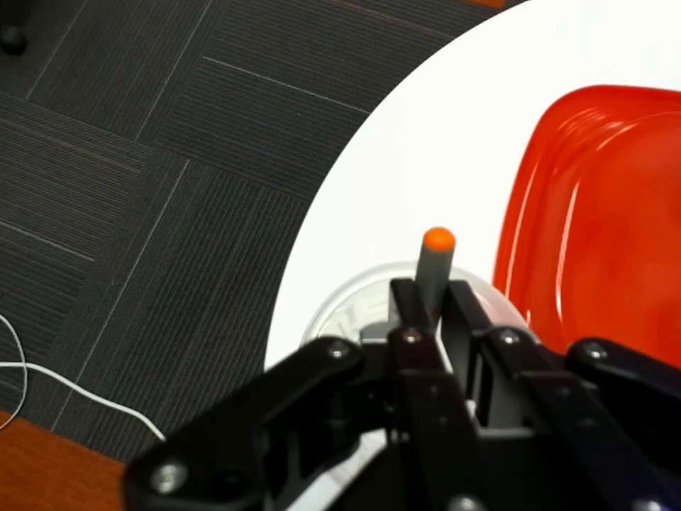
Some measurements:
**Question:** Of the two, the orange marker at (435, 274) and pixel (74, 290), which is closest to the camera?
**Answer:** the orange marker at (435, 274)

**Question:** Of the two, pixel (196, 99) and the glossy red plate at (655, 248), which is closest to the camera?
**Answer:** the glossy red plate at (655, 248)

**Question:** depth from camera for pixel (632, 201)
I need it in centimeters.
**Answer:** 30.0 cm

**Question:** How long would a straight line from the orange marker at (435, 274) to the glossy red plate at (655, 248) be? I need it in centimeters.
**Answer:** 20.0 cm

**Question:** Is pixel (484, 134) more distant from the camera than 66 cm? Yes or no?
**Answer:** no

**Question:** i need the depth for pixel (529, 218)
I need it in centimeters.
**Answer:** 31.6 cm

